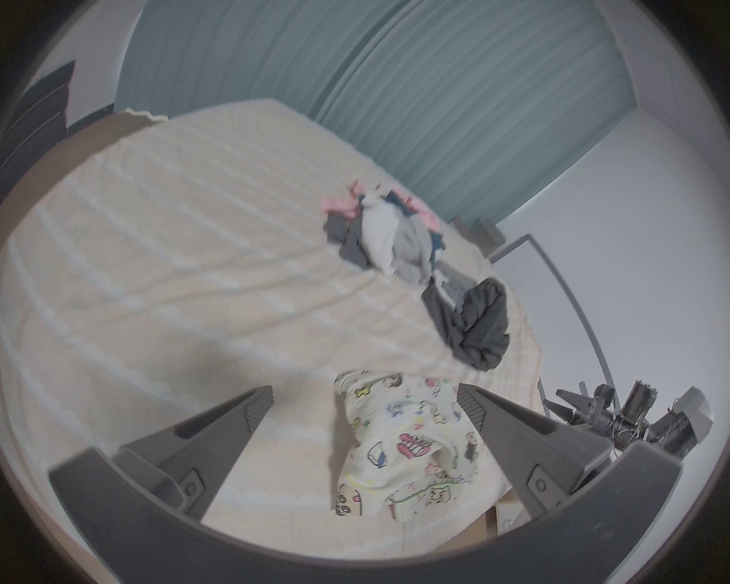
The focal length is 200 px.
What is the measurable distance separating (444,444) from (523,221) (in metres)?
1.96

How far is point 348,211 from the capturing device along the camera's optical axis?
44.2cm

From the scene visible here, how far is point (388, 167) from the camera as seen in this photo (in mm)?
1238

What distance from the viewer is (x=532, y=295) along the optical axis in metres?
1.14

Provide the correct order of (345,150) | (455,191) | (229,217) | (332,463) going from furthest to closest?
(455,191) > (345,150) > (229,217) > (332,463)

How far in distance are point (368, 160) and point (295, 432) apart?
117.5 centimetres

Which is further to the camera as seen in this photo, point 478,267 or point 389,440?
point 478,267

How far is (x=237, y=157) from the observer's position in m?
0.35

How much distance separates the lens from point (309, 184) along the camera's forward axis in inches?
18.18

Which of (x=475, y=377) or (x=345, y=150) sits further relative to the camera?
(x=345, y=150)

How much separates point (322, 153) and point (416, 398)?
0.80 meters

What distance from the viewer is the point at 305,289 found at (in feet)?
0.96

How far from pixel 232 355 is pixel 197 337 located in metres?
0.04

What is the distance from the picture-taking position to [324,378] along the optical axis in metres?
0.24

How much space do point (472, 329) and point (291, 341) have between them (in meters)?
0.46

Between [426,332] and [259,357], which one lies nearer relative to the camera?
[259,357]

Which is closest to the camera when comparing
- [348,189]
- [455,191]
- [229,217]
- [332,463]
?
[332,463]

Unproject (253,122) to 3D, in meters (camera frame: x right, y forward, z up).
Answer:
(-0.366, 0.466, 0.554)

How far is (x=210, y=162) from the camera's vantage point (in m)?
0.29

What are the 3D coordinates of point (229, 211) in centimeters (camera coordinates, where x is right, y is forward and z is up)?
(-22.3, 27.4, 13.4)

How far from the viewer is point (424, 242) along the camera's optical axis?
0.48 m

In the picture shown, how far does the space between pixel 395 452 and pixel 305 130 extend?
1.04 meters

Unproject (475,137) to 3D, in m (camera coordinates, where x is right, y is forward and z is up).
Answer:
(0.757, 1.019, 1.058)
